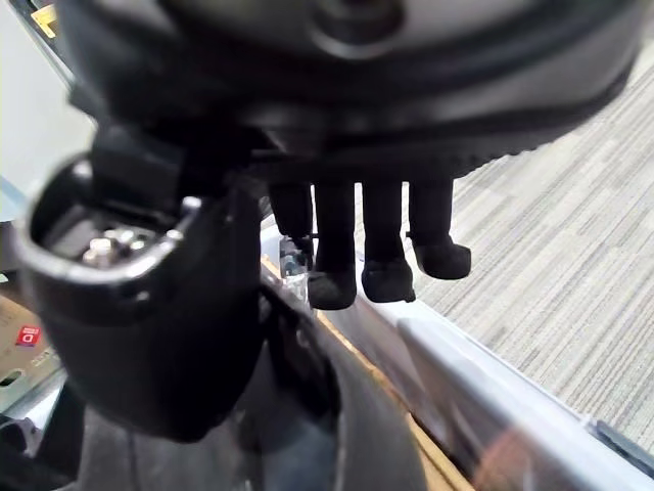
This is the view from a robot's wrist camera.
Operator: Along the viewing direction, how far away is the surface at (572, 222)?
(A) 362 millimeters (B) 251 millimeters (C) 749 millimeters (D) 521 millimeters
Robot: C
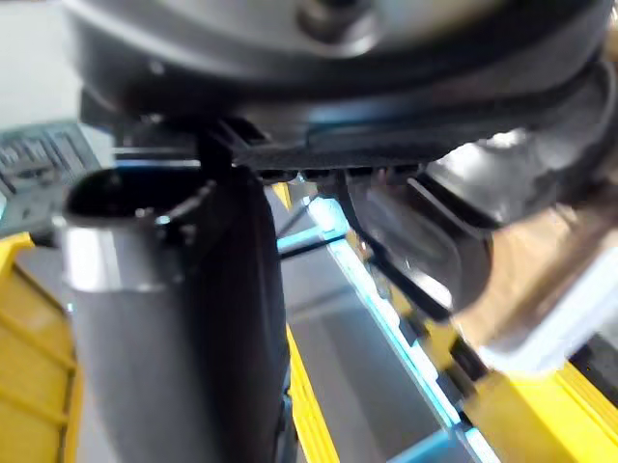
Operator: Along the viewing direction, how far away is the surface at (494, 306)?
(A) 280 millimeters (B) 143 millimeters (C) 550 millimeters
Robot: A
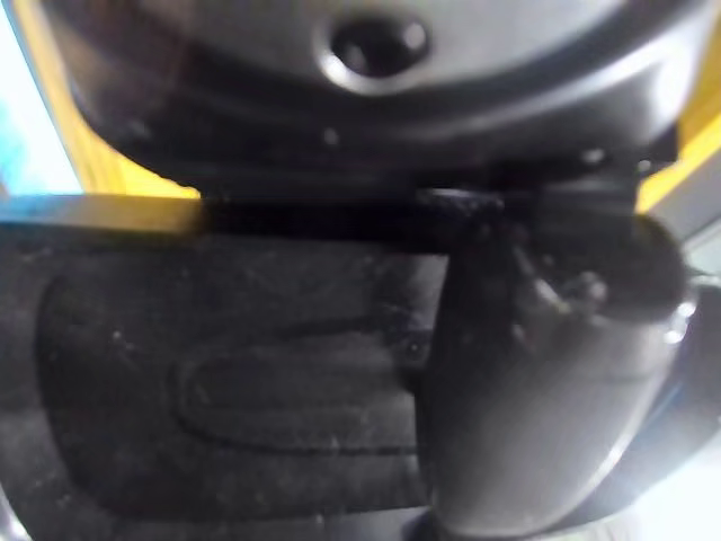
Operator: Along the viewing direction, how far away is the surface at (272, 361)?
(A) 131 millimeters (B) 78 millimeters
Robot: B
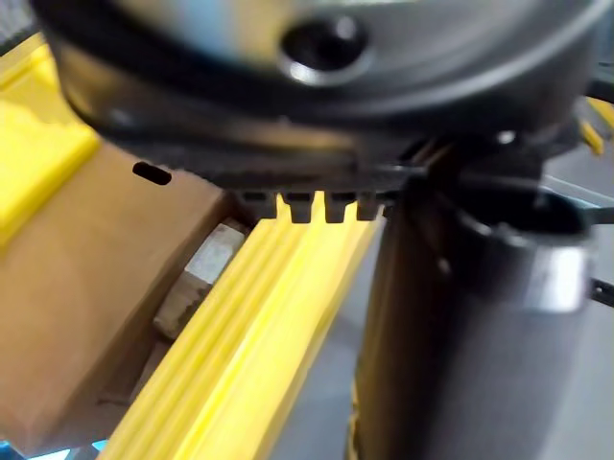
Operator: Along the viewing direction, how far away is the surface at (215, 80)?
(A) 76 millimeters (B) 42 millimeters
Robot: B
